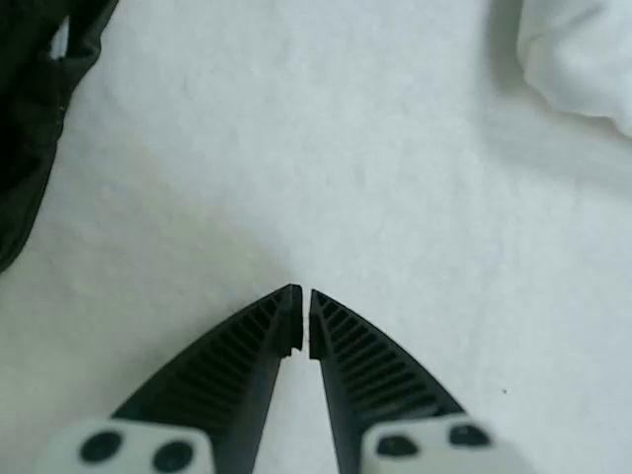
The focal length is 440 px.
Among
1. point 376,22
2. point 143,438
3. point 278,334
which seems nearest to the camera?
point 143,438

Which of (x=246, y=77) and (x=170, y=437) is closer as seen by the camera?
(x=170, y=437)

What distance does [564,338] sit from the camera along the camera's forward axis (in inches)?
5.61

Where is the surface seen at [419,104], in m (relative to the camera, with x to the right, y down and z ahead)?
(0.029, -0.041, 0.139)

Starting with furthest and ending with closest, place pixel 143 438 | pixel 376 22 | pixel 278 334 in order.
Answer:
pixel 376 22 > pixel 278 334 > pixel 143 438

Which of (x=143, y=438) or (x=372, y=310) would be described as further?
(x=372, y=310)

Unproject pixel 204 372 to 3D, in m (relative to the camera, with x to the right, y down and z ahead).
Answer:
(-0.025, 0.028, 0.093)

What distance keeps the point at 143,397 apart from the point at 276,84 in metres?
0.092

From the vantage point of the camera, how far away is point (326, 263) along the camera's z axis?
13.3cm

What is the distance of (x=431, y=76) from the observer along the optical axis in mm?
140

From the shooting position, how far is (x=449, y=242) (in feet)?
0.454

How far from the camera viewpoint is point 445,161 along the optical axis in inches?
5.48

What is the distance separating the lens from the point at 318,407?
13.1 centimetres

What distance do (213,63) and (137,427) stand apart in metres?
0.100

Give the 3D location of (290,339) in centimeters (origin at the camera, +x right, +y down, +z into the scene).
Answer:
(-1.0, 2.7, 12.0)

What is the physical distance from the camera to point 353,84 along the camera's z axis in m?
0.136

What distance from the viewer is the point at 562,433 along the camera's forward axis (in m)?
0.141

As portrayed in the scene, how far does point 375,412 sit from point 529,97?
114 mm

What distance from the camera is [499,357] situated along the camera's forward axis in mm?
139

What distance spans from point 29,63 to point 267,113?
63mm

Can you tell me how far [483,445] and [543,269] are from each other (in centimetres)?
8.5

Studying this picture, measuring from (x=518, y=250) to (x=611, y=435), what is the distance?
0.222 feet

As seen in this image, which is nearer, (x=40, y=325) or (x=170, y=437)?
(x=170, y=437)
